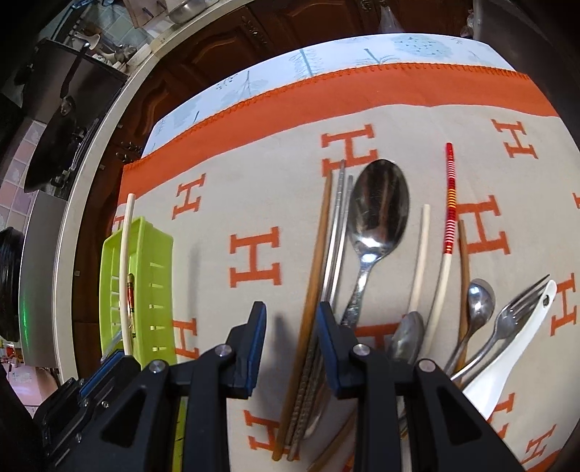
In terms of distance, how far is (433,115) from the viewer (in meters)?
0.14

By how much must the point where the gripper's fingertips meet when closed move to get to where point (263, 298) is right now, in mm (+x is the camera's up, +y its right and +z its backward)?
(1, -21, -34)

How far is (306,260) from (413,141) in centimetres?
12.9

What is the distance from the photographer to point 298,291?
154mm

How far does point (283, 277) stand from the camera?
0.16 meters

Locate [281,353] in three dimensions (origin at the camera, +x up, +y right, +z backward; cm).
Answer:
(-7.4, -0.7, -14.8)

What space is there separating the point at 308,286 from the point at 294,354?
0.05m

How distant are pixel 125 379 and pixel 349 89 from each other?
303mm

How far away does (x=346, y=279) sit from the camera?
5.63 inches

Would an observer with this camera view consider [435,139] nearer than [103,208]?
Yes

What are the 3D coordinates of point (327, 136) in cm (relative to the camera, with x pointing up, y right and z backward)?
(9.8, 3.2, -17.2)

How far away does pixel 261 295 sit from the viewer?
0.538 ft

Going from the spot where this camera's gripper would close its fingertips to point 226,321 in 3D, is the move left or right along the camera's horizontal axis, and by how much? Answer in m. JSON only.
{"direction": "left", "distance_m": 0.054}

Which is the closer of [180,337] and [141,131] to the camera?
[180,337]

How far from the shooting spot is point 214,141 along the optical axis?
0.23 meters

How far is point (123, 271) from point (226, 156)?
157mm

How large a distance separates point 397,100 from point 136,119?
0.63 m

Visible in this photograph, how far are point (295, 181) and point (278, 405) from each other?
0.18 meters

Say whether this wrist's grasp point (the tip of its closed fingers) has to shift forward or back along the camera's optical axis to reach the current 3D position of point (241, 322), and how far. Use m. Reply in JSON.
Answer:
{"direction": "forward", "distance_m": 0.037}

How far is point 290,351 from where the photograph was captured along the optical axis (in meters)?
0.15

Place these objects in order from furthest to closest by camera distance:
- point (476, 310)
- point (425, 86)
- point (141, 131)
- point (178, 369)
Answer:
point (141, 131), point (425, 86), point (476, 310), point (178, 369)

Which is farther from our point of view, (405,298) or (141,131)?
(141,131)

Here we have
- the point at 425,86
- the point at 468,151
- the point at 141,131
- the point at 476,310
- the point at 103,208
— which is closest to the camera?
the point at 476,310

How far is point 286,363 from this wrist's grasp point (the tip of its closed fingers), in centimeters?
4.7

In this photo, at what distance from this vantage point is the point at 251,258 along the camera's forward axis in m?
0.17

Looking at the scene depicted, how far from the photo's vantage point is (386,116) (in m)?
0.15

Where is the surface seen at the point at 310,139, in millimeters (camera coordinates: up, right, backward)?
(98, 17, -178)
